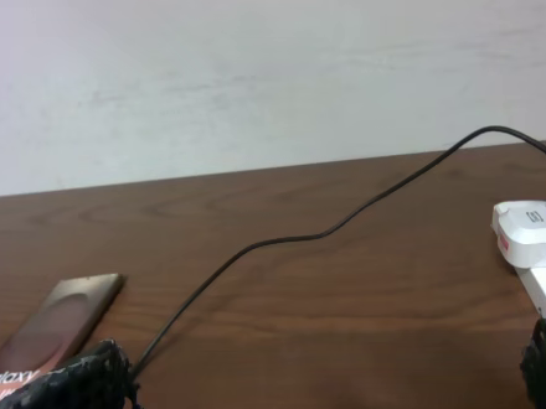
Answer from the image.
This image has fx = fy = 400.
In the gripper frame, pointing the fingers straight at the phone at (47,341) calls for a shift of 9.5 inches to the left and 7.1 inches down.
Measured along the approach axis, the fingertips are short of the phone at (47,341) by 8.2 inches.
